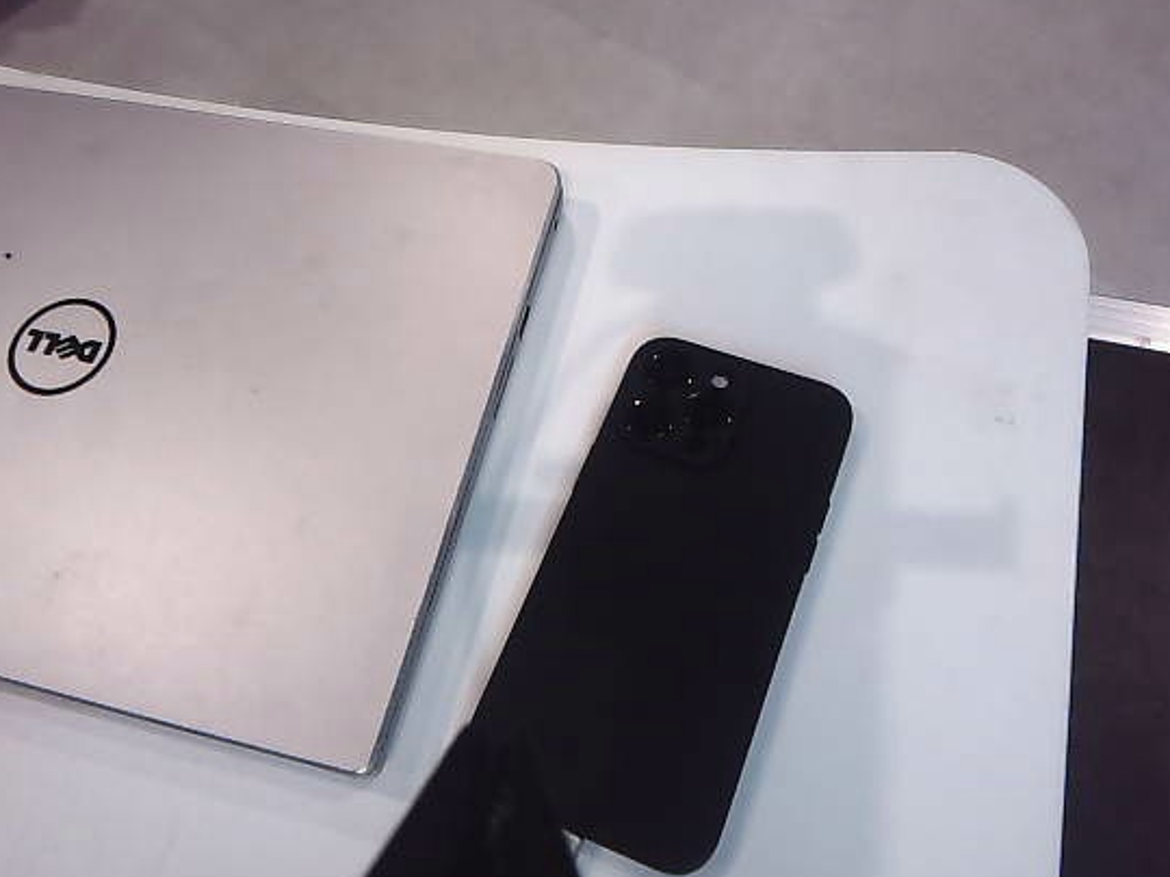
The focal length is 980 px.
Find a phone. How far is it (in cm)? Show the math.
Position in the image: (698, 596)
Endpoints: (578, 835), (743, 360)
Apparent size = sqrt((743 - 578)**2 + (835 - 360)**2) = 503 px
Real size ~ 16.2 cm
Distance from the camera = focal length * real size / apparent size = 980 * 16.2 / 503 = 31.6 cm
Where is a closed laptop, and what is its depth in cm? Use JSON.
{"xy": [187, 436], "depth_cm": 34.3}
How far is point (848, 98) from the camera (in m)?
1.28
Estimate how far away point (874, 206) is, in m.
0.38
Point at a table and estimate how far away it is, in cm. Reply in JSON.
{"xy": [926, 325], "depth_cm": 35.8}
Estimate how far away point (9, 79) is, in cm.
44.8
